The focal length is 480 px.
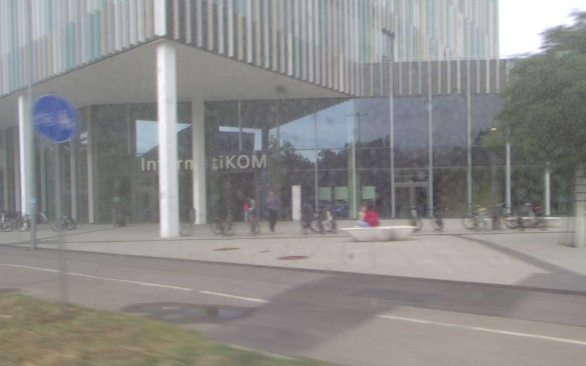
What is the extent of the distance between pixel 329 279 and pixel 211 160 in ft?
85.8

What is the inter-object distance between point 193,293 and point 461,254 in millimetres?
6385

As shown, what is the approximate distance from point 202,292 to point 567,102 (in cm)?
864

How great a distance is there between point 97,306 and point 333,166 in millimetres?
24989

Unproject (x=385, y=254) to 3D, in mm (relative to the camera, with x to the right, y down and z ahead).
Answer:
(2293, 1698, 11473)

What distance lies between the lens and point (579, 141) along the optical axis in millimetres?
11052

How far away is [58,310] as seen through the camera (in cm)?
677

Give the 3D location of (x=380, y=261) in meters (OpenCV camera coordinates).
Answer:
(1.95, 1.68, 10.40)

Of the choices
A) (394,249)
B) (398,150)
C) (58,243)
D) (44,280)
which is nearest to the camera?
(44,280)

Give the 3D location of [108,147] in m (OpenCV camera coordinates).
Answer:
(-26.81, -4.95, 72.63)

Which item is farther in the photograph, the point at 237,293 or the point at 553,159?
the point at 553,159

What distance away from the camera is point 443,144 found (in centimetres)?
3066

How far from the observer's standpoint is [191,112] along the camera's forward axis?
36.1 meters

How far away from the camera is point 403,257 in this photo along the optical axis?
1083cm

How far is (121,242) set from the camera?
19113mm

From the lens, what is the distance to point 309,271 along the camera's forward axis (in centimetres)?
967

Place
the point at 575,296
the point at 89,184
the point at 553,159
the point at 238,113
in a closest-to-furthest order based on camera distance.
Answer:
the point at 575,296 → the point at 553,159 → the point at 89,184 → the point at 238,113

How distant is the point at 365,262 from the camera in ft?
33.8

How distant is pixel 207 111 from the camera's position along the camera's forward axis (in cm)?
3389

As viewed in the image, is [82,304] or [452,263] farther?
[452,263]

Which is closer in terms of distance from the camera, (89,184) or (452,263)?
(452,263)

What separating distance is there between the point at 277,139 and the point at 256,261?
20714 millimetres

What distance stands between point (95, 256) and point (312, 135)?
64.2 feet
